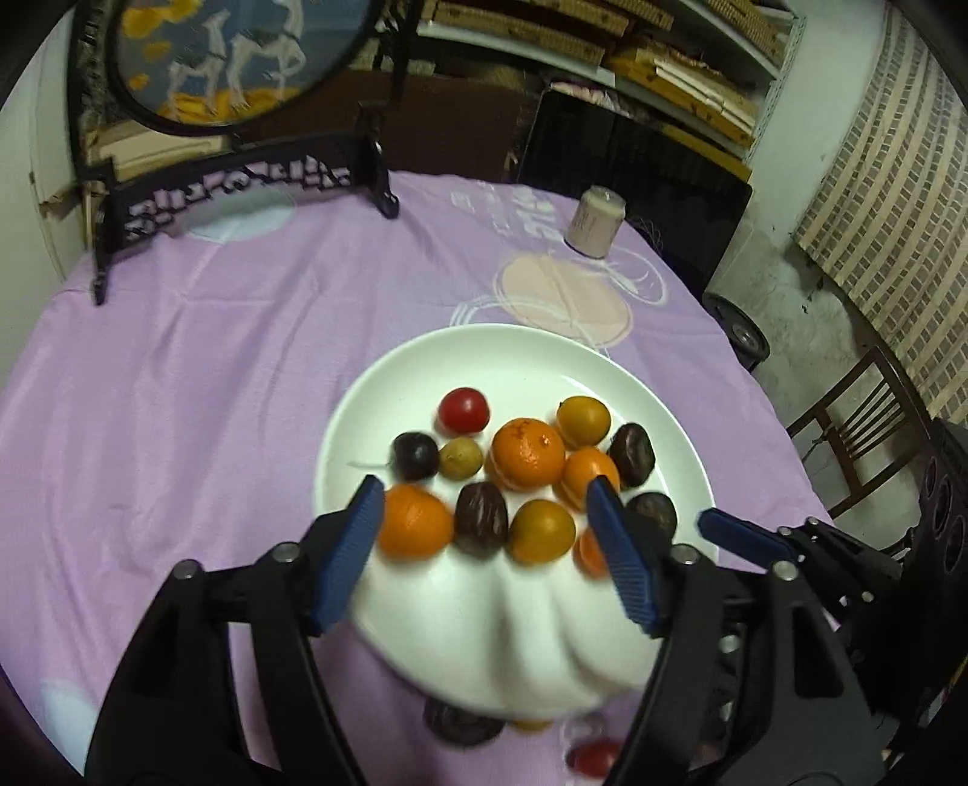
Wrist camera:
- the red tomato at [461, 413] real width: 3.1 cm
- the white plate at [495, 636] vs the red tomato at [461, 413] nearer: The white plate
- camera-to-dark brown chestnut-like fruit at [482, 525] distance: 17.4 cm
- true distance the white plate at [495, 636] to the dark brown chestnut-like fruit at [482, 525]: 6.6 cm
